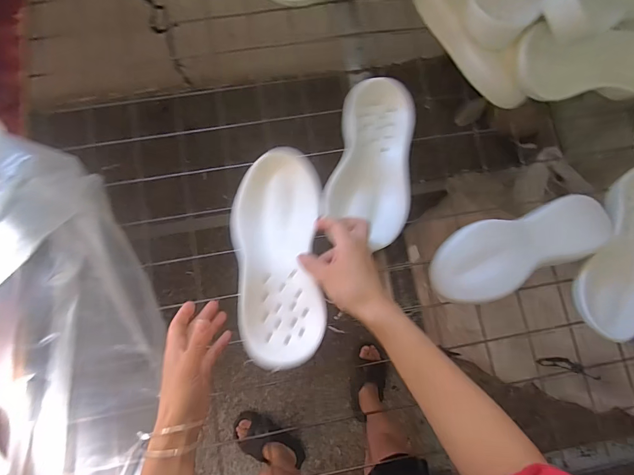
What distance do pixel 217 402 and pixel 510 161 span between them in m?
1.173

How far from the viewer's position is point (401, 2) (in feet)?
2.026

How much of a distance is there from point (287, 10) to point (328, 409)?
114.3cm

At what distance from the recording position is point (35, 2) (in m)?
0.564

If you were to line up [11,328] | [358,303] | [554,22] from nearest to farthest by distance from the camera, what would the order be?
[358,303] < [11,328] < [554,22]

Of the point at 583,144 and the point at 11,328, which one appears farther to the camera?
the point at 583,144

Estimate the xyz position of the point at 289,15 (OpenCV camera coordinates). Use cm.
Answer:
(-4.4, -37.0, 60.1)

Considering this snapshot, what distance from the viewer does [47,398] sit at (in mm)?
465

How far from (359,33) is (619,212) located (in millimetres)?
494

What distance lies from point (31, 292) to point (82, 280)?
0.190 feet

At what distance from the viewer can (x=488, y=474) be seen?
0.298m

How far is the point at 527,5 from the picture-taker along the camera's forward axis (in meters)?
0.516

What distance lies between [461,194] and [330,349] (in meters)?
0.667

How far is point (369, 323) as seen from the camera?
1.182 ft

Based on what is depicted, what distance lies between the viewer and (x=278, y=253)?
45.6 centimetres

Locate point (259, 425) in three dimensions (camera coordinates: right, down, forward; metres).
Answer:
(-0.189, 0.620, 1.164)

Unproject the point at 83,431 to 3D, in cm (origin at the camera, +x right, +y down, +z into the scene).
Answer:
(-31.4, 26.2, 47.7)

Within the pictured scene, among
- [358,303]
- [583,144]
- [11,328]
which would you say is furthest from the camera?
[583,144]

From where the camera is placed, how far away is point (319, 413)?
120.5 centimetres

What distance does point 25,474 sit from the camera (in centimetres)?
42.8

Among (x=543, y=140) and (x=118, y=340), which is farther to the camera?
(x=543, y=140)

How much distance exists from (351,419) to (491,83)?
1.066 metres
